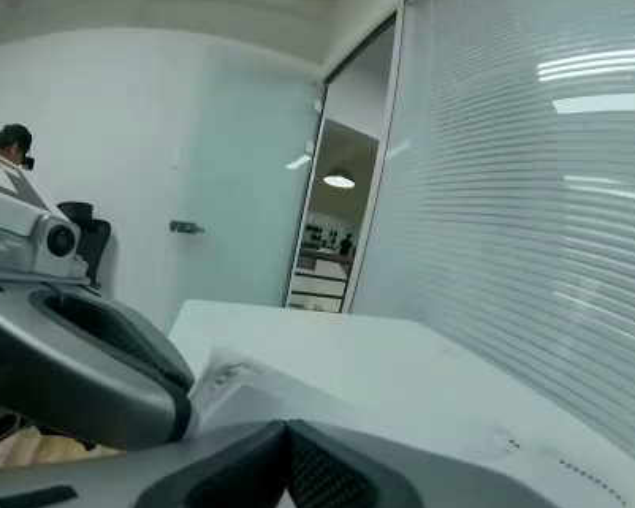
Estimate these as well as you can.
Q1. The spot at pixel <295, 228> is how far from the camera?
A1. 1.787 m

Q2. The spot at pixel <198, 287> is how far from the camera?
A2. 1.534 m

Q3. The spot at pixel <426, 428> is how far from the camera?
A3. 0.196 m

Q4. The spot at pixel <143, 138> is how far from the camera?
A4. 1.279 m

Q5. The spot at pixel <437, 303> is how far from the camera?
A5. 0.627 m

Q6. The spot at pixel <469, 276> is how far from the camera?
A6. 0.562 m

